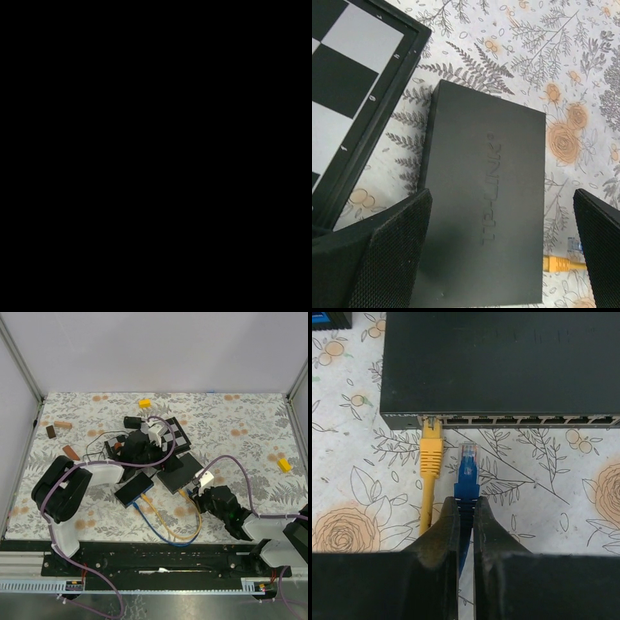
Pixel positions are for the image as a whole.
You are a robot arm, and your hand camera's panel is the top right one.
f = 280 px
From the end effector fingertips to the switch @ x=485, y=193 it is 0.06 metres.
